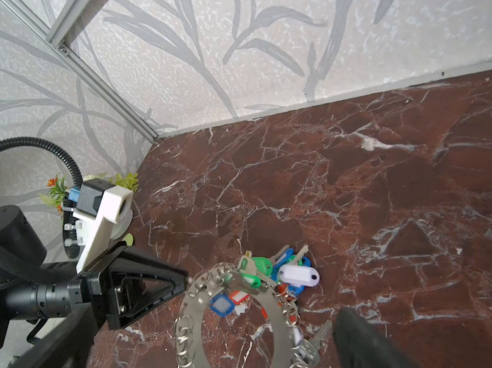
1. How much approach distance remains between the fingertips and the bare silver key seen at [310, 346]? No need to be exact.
0.10 meters
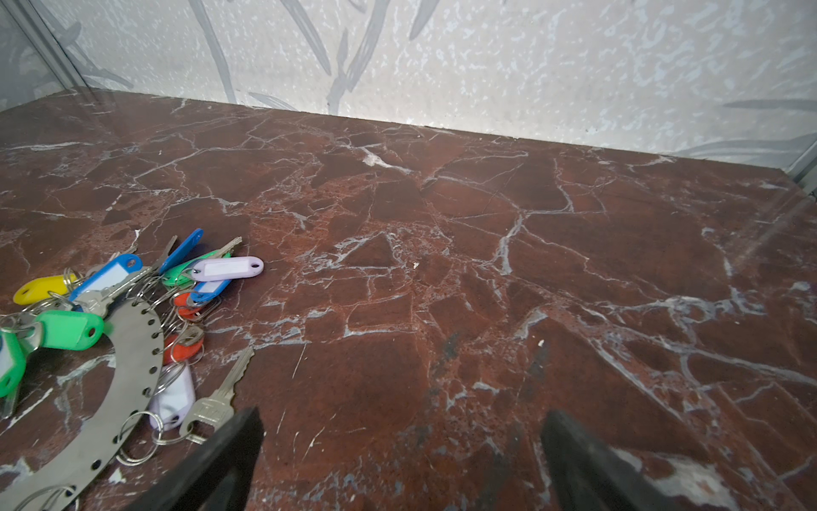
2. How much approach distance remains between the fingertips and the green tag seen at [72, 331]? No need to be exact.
0.09 meters
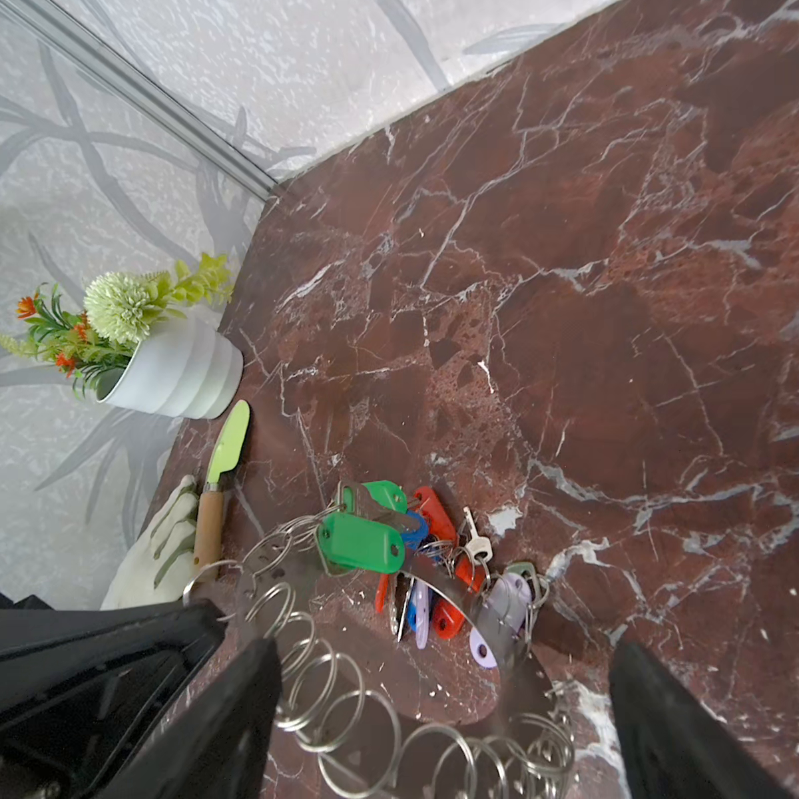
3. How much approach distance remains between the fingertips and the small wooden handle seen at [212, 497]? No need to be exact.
0.31 meters
